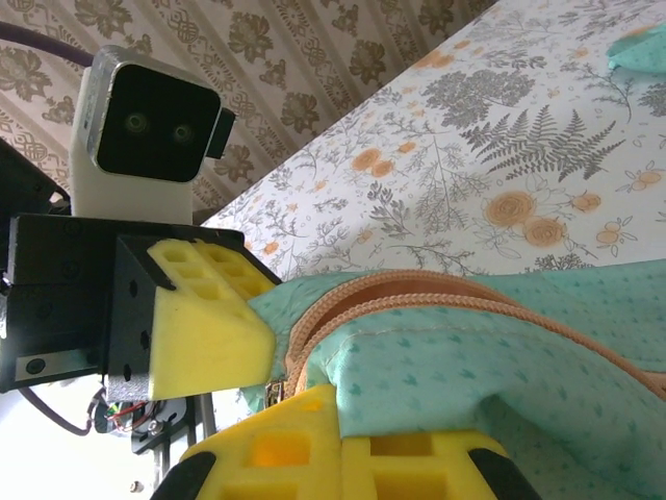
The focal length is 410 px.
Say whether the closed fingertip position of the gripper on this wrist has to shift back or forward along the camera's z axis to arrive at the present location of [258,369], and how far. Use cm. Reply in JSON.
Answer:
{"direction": "forward", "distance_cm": 2.5}

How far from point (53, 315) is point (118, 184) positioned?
5.3 centimetres

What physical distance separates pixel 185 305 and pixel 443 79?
0.525 meters

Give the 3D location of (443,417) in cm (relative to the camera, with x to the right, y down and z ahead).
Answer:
(1.8, 2.8, 6.7)

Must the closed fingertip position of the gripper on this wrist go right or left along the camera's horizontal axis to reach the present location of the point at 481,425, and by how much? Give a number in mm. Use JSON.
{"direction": "right", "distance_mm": 23}

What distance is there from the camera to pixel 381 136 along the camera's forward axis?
529 mm

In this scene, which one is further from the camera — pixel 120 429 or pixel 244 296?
pixel 120 429

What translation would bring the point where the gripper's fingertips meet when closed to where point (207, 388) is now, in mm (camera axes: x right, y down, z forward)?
(-39, 5, 25)

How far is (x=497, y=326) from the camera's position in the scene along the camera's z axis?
3.21 inches

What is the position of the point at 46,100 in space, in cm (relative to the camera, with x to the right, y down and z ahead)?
(-39.9, -20.5, 55.3)

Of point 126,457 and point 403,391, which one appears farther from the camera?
point 126,457

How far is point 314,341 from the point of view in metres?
0.097

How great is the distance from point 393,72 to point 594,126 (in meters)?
0.416

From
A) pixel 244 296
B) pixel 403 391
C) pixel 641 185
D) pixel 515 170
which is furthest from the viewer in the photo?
pixel 515 170

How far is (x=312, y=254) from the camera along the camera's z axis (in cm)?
44.5

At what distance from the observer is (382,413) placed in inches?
2.71

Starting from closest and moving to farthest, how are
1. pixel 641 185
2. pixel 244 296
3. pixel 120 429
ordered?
pixel 244 296 → pixel 641 185 → pixel 120 429

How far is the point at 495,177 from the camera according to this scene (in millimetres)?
378

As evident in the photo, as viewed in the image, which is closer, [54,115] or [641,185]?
[641,185]

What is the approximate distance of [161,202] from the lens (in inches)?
6.66

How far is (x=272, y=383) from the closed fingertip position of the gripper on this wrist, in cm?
3.2

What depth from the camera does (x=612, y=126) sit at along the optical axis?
1.133 ft

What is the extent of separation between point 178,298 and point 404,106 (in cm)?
49.8

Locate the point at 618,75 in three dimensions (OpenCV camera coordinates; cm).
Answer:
(26.8, -16.5, 38.1)

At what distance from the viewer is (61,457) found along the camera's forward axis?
0.441 meters

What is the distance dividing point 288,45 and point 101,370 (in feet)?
1.941

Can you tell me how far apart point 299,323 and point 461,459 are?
56 millimetres
